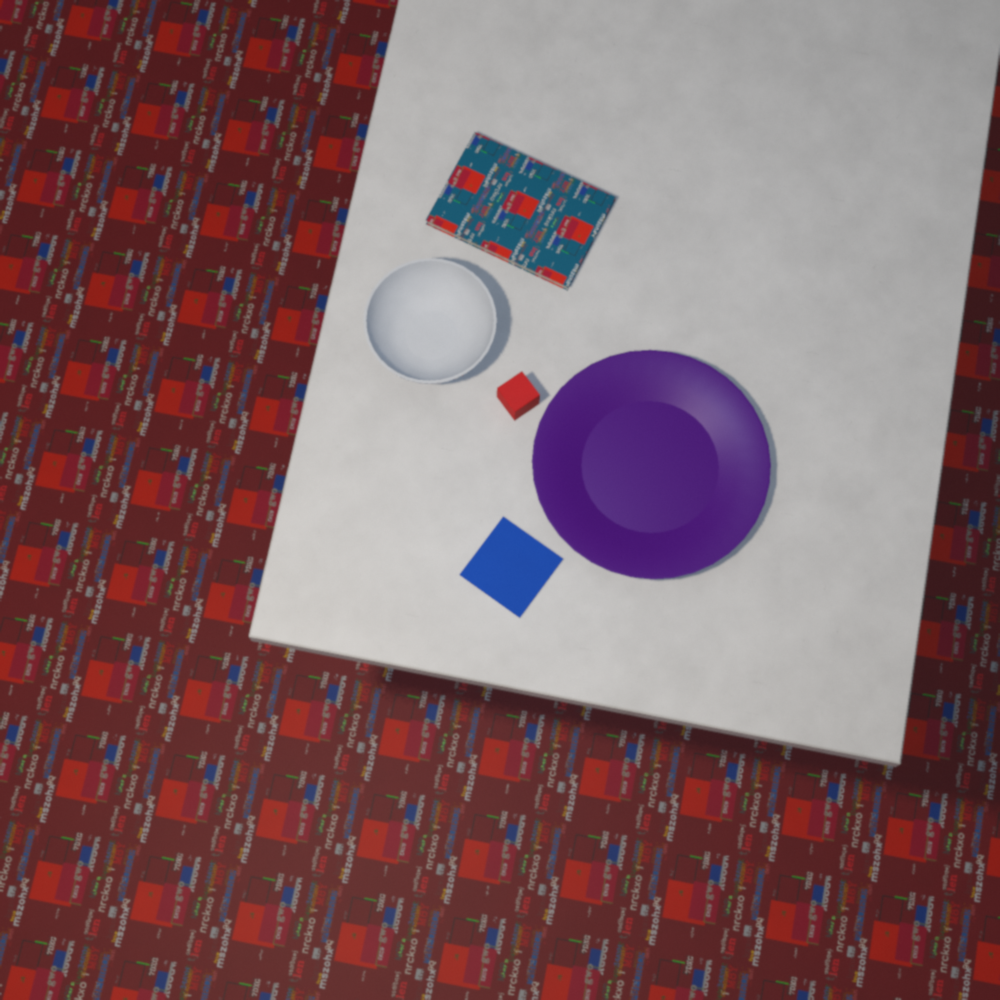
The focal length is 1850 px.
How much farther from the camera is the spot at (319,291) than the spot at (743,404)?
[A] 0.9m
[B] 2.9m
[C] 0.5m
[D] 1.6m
A
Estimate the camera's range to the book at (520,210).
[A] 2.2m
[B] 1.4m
A
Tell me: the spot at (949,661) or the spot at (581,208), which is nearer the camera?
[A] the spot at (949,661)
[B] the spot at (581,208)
B
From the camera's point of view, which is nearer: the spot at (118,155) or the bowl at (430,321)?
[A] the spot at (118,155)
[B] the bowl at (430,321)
B
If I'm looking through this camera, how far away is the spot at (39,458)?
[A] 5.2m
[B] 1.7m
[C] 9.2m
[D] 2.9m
D
